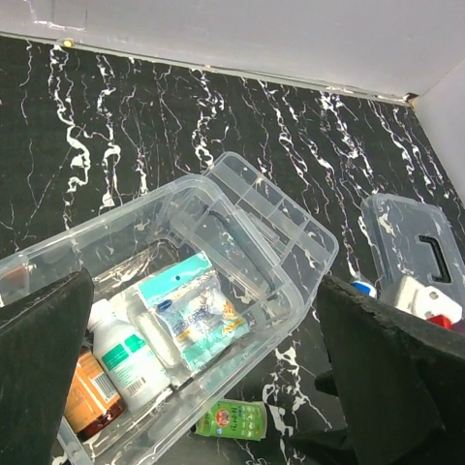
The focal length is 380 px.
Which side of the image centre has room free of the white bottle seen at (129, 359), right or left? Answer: Right
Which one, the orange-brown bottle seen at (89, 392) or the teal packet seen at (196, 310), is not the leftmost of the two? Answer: The teal packet
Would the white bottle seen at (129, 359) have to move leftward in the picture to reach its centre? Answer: No
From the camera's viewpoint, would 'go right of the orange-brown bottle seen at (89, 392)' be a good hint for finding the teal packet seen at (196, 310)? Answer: Yes
